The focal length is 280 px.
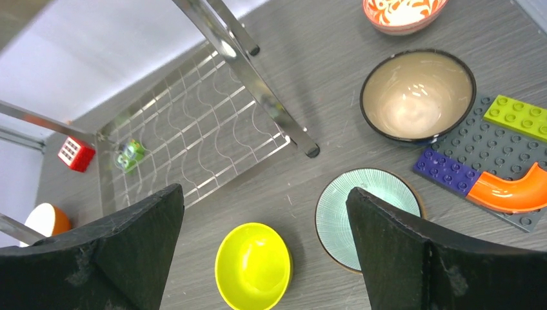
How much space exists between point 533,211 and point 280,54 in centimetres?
43.2

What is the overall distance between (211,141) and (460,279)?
1.656 ft

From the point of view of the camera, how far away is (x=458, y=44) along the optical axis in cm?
38.7

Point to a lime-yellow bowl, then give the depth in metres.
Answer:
[252, 265], 0.406 metres

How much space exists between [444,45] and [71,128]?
66.5 centimetres

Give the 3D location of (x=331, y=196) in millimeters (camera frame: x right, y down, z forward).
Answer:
(73, 45, 333)

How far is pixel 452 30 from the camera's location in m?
0.398

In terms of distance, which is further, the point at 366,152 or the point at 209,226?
the point at 209,226

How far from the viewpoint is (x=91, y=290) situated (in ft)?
0.237

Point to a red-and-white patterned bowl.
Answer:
(403, 11)

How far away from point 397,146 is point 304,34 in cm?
27.6

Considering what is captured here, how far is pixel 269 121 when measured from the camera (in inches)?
19.32

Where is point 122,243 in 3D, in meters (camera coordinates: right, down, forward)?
(-0.047, 0.027, 0.088)

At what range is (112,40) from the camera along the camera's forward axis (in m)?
0.626

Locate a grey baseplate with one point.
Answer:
(464, 145)

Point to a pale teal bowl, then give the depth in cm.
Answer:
(338,216), 34.6 cm

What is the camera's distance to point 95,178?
0.666 m

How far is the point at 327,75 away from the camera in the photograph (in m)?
0.468

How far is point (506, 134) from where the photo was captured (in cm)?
31.9

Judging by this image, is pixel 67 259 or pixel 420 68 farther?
pixel 420 68
